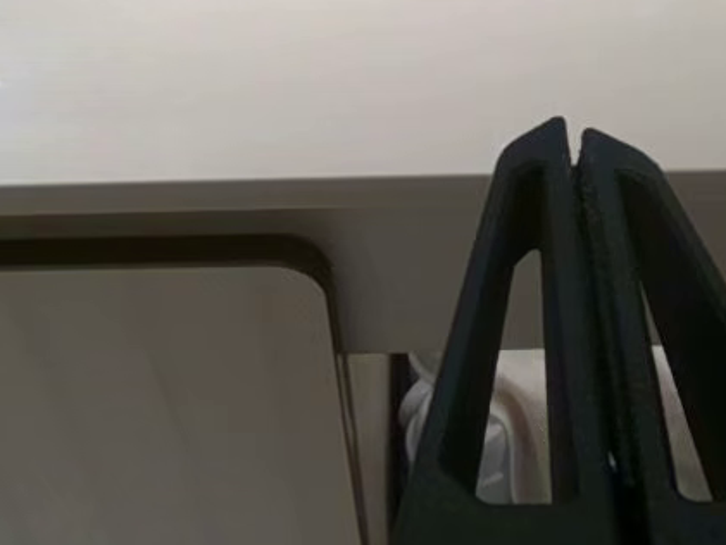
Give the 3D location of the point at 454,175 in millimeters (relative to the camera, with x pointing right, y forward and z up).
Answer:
(31, 378, 33)

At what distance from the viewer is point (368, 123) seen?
39.9 cm

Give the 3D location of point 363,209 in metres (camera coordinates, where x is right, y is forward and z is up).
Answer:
(0.001, 0.394, 0.022)

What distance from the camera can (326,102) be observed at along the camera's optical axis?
41.0 centimetres

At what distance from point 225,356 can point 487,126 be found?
13.6cm

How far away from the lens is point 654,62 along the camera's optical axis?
0.42 m

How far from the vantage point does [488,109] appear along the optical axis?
40.2 cm

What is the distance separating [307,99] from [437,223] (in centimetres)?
6.6

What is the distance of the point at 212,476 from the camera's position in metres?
0.50

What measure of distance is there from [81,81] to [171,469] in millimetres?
173

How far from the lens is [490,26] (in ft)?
1.44

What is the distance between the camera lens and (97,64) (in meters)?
0.43

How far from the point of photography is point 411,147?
38.8cm

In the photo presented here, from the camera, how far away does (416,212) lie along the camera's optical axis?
0.39m

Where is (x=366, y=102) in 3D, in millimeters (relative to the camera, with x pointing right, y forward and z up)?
(2, 409, 62)
